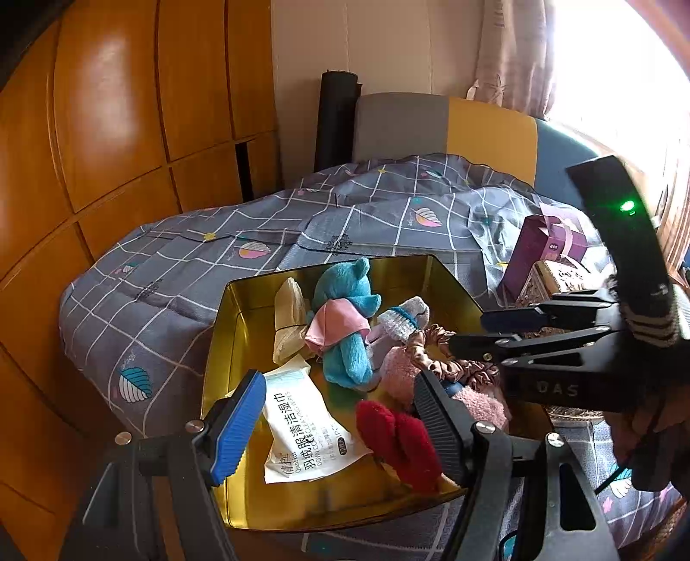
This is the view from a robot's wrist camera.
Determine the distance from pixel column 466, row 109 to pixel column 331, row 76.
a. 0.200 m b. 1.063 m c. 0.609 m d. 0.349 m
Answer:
c.
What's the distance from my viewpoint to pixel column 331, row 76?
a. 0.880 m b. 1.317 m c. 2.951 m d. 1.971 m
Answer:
a.
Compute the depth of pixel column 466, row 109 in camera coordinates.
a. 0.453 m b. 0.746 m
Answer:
b.
